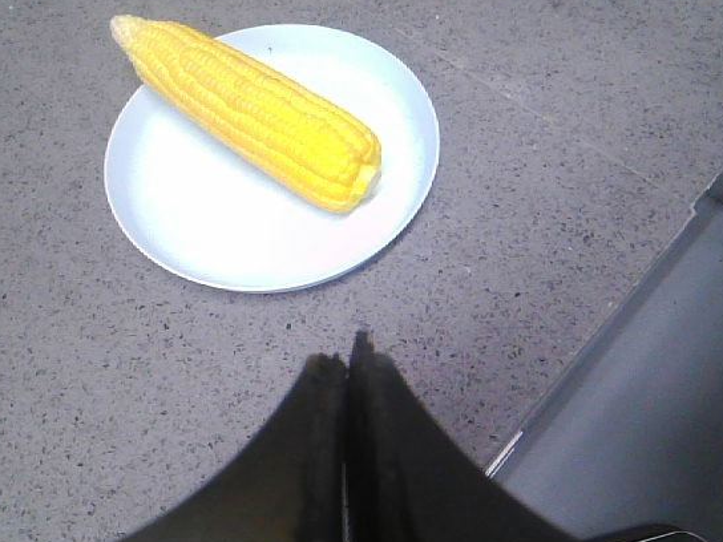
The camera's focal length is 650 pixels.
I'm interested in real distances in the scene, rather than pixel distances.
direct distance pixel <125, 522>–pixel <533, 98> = 310 mm
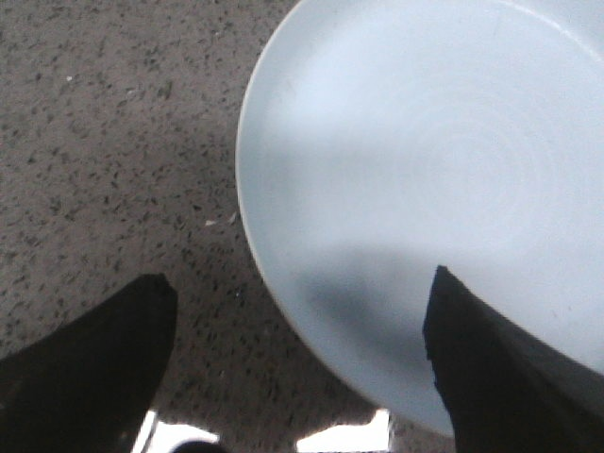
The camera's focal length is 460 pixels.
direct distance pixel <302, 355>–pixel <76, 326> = 100 mm
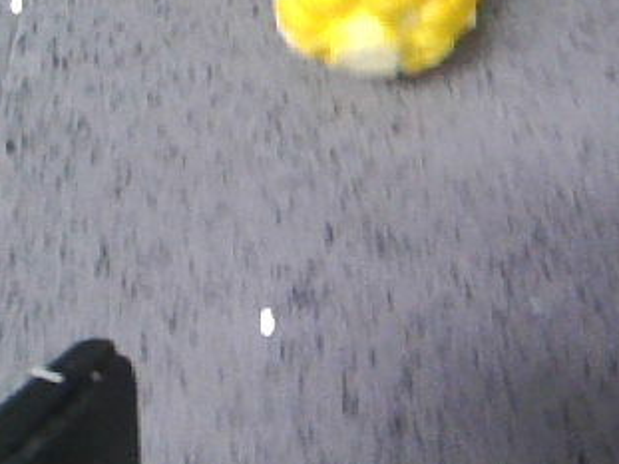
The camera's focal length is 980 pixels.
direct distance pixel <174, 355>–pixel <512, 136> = 96 mm
